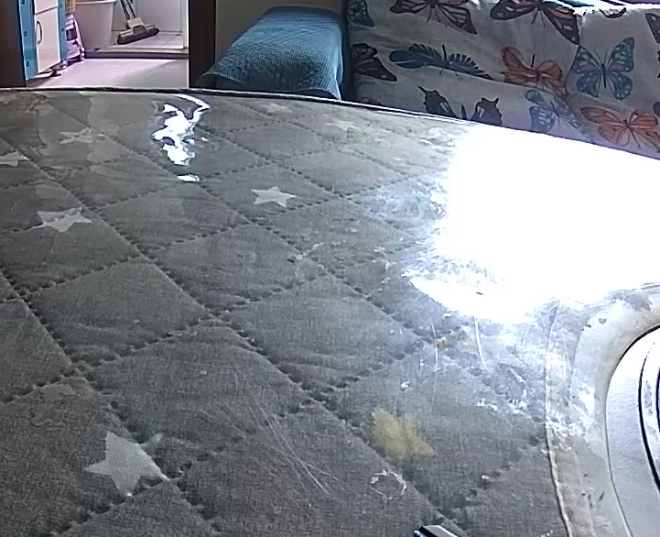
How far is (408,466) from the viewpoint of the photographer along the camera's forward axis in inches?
6.93

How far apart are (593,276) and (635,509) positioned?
138mm

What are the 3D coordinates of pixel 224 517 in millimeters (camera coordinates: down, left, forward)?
(59, 24, 152)

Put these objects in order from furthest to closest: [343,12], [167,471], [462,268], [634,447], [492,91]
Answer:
[343,12] > [492,91] > [462,268] > [634,447] > [167,471]

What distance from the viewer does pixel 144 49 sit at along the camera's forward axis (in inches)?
139.89

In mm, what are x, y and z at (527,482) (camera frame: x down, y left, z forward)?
(56, -56, 176)

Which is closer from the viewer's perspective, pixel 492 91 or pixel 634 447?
pixel 634 447

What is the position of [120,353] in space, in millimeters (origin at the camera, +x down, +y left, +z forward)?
(26, 65, 203)

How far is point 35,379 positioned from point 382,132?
291mm

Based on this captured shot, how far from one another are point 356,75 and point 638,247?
1.324 m

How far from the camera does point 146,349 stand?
20.6 cm

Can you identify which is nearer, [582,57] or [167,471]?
[167,471]

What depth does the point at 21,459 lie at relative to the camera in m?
0.158

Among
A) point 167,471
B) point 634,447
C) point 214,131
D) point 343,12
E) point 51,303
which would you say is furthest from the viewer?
point 343,12

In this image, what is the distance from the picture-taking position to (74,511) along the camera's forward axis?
0.480 ft

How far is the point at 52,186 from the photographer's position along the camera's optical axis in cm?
30.8

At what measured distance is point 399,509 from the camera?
0.532 ft

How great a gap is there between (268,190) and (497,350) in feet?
0.467

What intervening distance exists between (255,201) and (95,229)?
2.96 inches

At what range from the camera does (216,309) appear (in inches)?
9.05

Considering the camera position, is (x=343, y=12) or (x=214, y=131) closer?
(x=214, y=131)

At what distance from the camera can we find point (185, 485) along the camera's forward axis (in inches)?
6.28
